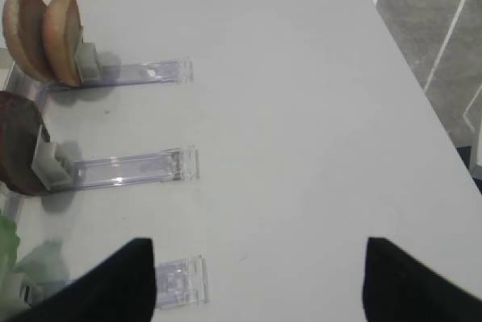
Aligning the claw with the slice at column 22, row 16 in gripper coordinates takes 19.2 cm left and 7.4 cm up.
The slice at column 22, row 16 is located 32.1 cm from the end effector's fingertips.
